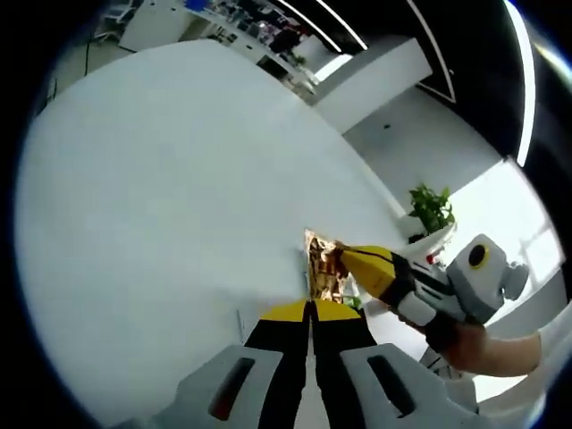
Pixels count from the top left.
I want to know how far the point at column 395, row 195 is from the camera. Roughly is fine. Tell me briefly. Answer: Its depth is about 2.55 m.
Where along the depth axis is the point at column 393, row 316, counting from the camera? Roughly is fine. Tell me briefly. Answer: That's 0.35 m.
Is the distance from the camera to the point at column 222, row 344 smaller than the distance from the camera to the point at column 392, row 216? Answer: Yes
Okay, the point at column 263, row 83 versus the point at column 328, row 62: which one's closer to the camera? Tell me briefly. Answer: That would be the point at column 263, row 83.
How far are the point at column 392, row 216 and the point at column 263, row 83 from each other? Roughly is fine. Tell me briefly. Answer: About 0.89 m, straight-line.
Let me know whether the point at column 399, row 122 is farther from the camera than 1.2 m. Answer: Yes
